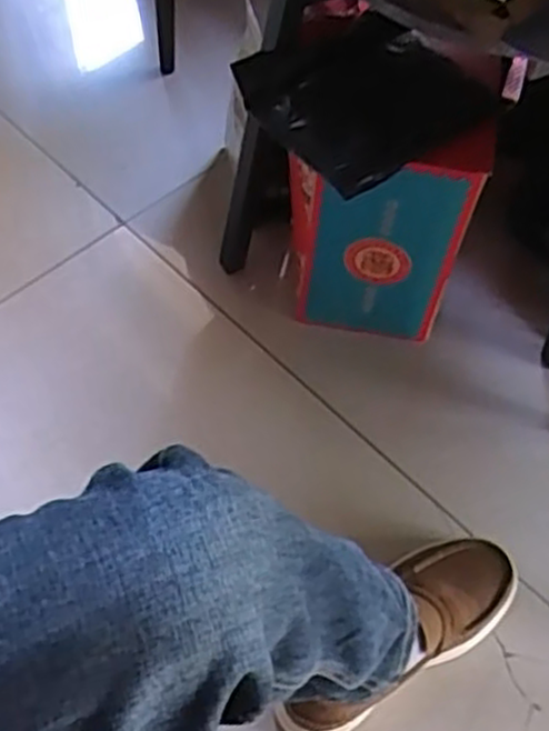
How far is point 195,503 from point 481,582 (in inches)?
19.95

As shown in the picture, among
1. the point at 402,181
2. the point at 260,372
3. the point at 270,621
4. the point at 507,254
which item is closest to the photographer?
the point at 270,621

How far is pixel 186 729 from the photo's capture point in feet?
1.233

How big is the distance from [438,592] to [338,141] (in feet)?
1.405

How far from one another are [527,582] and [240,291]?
47.8cm

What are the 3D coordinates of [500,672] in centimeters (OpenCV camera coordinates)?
(22.4, 30.3, 82.1)

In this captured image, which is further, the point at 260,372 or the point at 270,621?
the point at 260,372

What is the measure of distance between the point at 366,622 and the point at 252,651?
195 mm

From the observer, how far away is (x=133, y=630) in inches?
13.81

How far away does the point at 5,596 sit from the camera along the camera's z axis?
366 mm

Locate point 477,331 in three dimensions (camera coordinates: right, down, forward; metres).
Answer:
(0.247, -0.041, 1.003)

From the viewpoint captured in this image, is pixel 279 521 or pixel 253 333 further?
pixel 253 333

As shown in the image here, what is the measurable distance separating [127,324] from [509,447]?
474mm

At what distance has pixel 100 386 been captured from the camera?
38.82 inches

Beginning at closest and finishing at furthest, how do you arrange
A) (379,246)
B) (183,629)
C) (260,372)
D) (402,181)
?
(183,629), (402,181), (379,246), (260,372)

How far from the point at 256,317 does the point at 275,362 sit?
0.071m

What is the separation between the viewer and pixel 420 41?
82.3 cm

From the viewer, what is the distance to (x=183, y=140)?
1.288 m

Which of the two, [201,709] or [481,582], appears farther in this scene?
[481,582]

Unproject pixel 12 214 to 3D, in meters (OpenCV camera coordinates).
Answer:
(-0.341, -0.197, 1.104)

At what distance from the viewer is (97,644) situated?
0.351m

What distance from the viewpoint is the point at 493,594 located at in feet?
2.614

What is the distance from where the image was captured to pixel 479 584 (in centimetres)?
80.2
